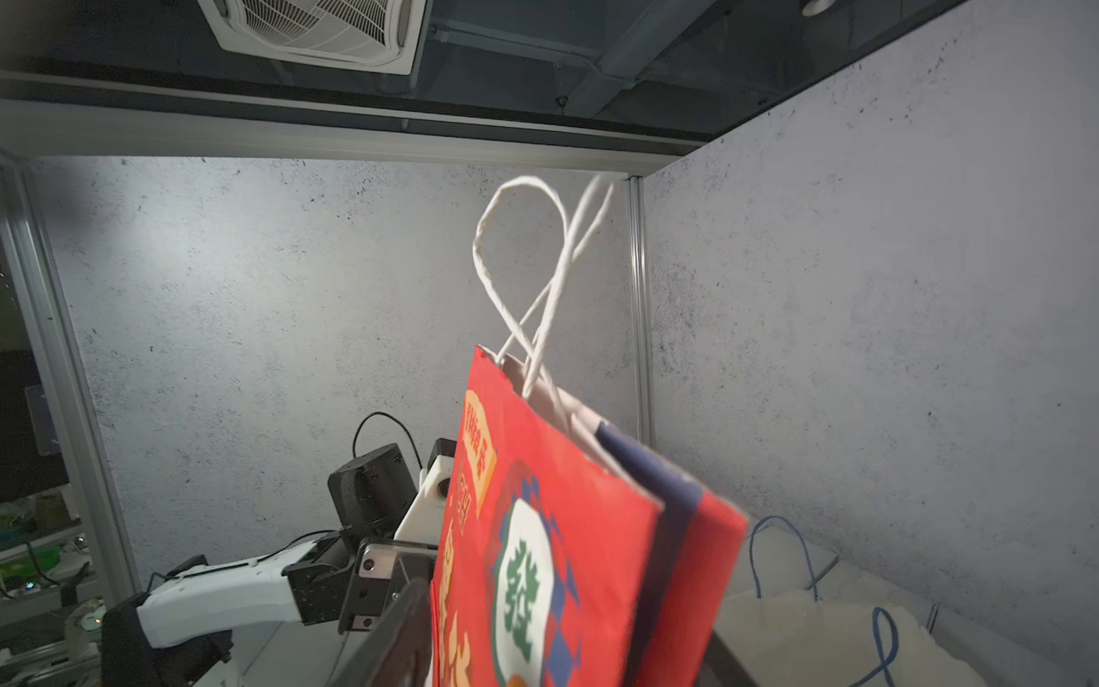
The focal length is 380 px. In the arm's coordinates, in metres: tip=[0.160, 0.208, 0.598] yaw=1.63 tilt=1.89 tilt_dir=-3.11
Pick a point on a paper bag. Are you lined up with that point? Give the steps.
Paper bag: at (565, 536)
Spot straight below the gripper: (545, 585)
Gap right in the image: about 0.006 m
Gap up in the image: about -0.024 m (measured parallel to the ground, though from here the point appears above the landing spot)
Image right, in the arm's axes = (cos(yaw), sin(yaw)) = (cos(1.63), sin(1.63)) = (-0.059, 0.998)
Image up, in the arm's axes = (-sin(yaw), cos(yaw)) = (-0.998, -0.059)
Move = gap right * image right + gap up * image up = 0.006 * (-0.059, 0.998) + (-0.024) * (-0.998, -0.059) = (0.024, 0.007) m
New position = tip + move = (0.160, 0.208) + (0.024, 0.007) = (0.184, 0.215) m
Length of the move = sqrt(0.024^2 + 0.007^2) = 0.025 m
Lined up (within 0.02 m)? 0.025 >= 0.02, so no
